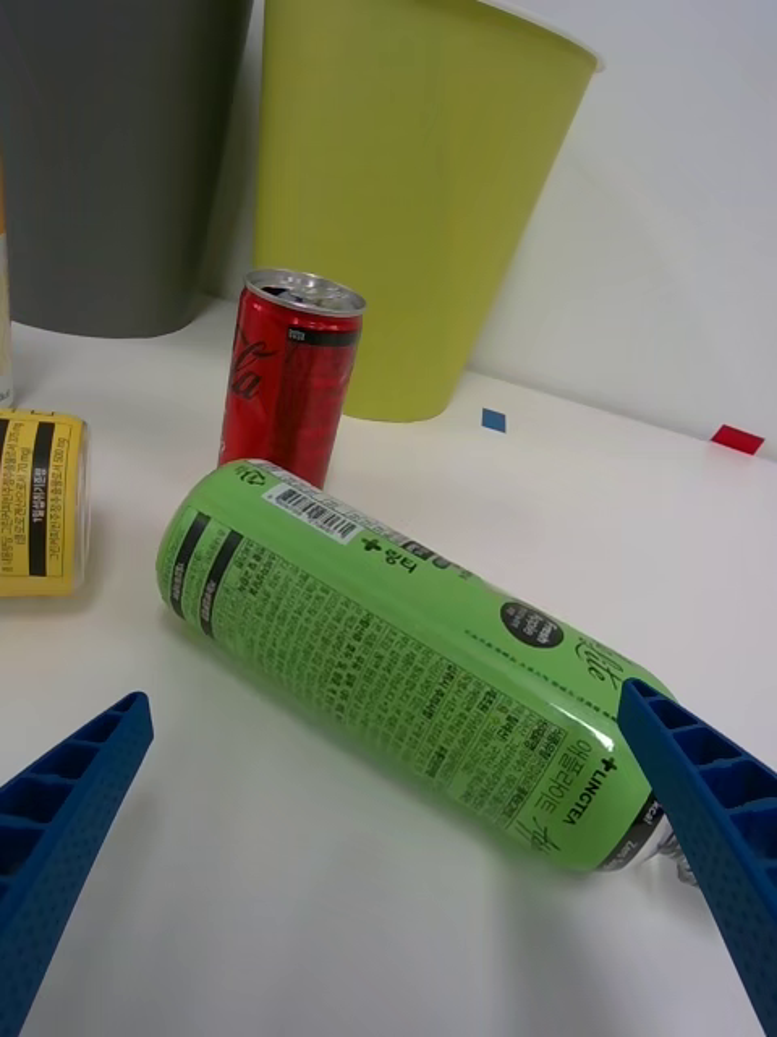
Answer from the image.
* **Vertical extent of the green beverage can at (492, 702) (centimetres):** 6.4
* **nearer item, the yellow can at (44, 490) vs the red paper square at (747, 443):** yellow can
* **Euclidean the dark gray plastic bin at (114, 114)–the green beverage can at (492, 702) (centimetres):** 37.1
